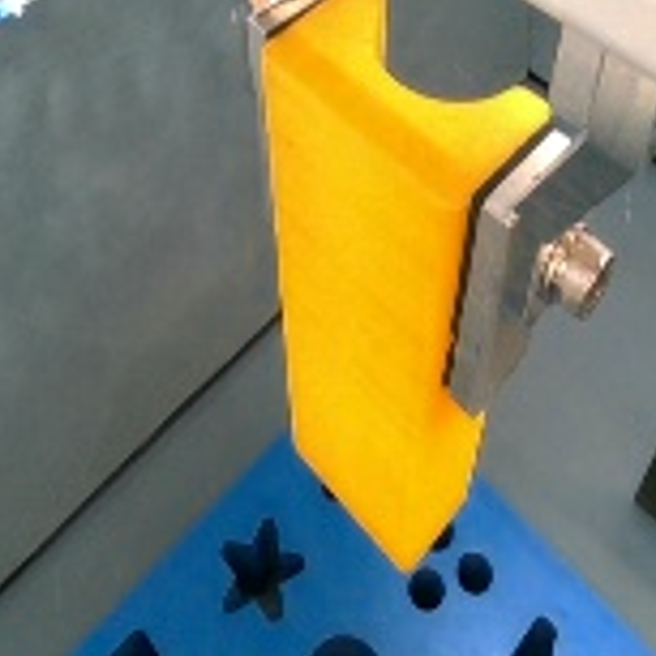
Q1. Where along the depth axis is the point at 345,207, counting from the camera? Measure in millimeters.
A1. about 132 mm

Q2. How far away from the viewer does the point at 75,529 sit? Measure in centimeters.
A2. about 42.0 cm

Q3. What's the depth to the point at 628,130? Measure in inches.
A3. about 3.9 in

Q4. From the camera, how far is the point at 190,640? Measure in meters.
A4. about 0.328 m

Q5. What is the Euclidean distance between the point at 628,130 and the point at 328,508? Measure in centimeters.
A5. about 28.5 cm

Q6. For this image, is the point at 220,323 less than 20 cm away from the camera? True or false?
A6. false

